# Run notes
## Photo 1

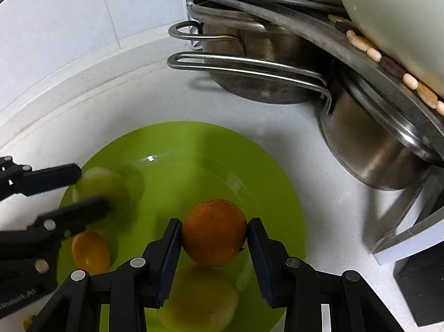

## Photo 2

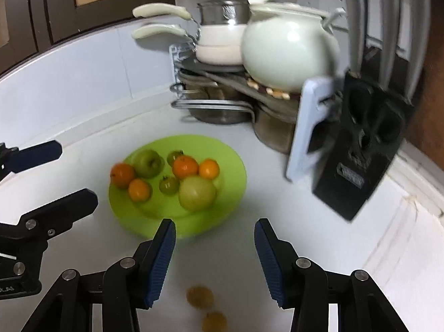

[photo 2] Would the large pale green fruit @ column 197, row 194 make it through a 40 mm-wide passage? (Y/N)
N
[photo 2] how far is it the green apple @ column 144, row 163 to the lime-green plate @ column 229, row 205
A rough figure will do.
147 mm or so.
